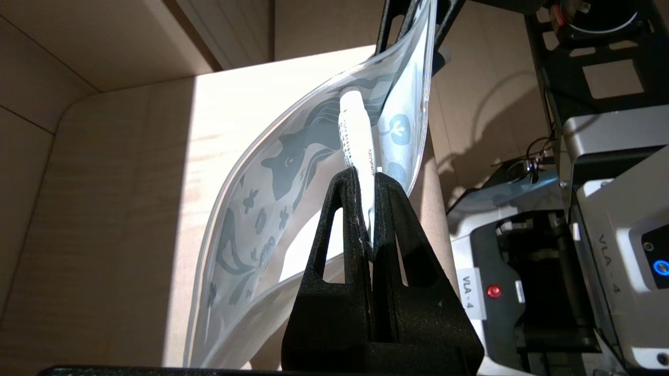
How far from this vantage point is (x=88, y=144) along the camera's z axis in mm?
325

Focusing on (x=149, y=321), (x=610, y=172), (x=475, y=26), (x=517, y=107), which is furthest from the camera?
(x=475, y=26)

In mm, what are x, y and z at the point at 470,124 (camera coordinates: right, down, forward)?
(422, -211, 1048)

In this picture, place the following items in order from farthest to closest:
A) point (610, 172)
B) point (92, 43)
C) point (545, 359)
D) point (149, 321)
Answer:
1. point (545, 359)
2. point (610, 172)
3. point (92, 43)
4. point (149, 321)

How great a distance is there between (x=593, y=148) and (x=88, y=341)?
0.537 meters

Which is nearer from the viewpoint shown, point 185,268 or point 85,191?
point 185,268

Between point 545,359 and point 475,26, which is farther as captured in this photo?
point 475,26

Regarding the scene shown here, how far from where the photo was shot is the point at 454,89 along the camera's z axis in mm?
1094

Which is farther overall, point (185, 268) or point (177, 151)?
point (177, 151)

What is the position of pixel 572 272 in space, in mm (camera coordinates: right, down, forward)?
(330, 111, 464)

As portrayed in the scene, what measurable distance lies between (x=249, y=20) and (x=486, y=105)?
31.42 inches

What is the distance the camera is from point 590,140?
0.398 meters

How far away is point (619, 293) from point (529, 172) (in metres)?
0.225

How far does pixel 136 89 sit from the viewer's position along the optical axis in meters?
0.340

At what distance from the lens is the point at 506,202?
727 millimetres

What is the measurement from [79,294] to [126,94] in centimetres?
19.4

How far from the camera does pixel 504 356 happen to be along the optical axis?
643mm

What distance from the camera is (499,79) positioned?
1080 mm

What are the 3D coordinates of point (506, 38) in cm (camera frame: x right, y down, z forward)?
(57.9, -51.6, 112.6)

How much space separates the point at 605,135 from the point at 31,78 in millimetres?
602

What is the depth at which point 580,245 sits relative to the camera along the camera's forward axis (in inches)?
15.99

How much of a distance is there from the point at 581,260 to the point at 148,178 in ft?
1.604

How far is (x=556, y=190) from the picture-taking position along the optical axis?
2.314ft
